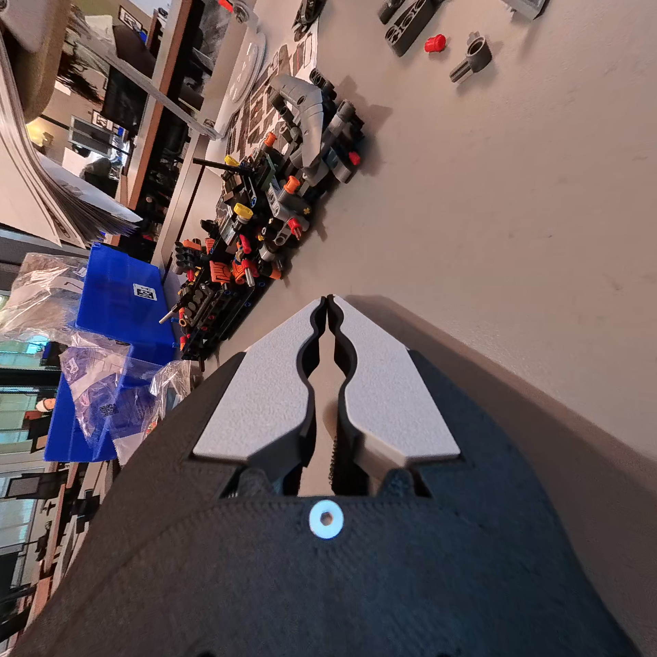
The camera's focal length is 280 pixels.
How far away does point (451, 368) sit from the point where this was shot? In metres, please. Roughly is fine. 0.11 metres
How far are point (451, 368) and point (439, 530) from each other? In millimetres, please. 68 millimetres
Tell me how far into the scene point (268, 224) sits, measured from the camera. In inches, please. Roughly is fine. 7 inches
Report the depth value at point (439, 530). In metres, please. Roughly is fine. 0.05 metres
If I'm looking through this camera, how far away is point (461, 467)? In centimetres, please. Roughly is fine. 6 centimetres
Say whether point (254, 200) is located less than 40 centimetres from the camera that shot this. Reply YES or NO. YES
